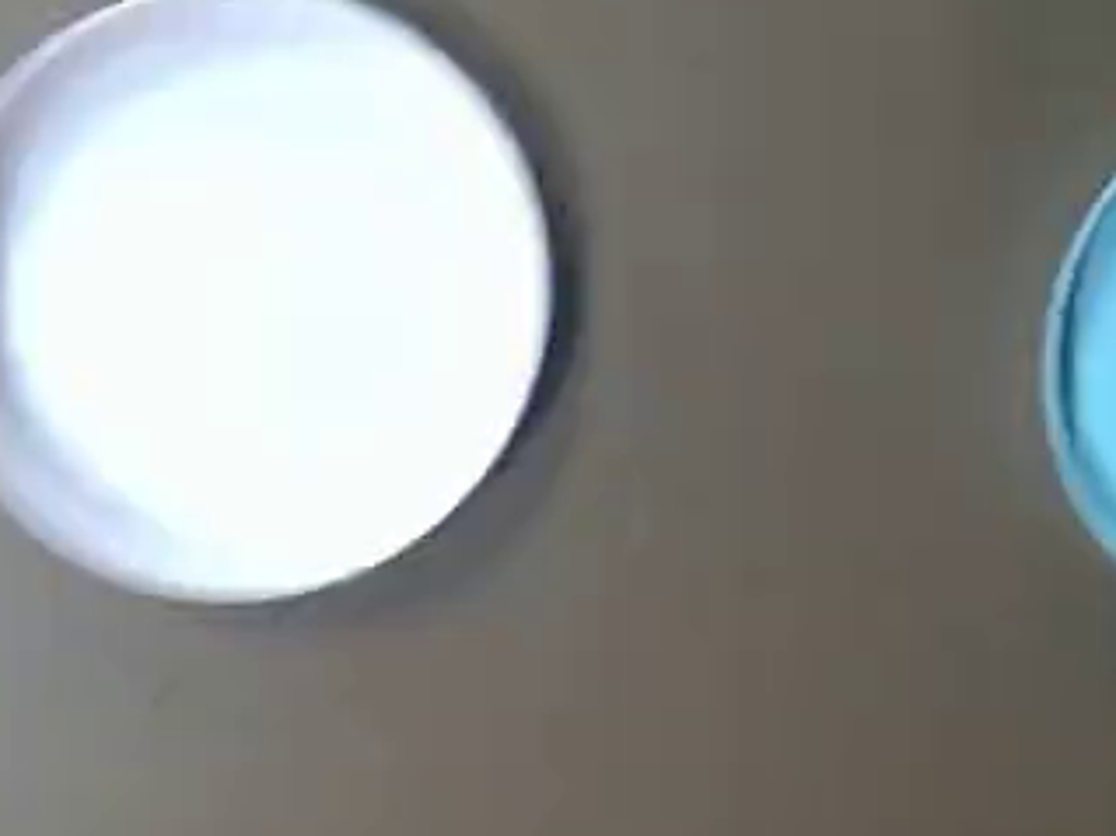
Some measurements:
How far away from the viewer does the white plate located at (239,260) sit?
42.9 centimeters

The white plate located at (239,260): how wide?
19.6 centimeters

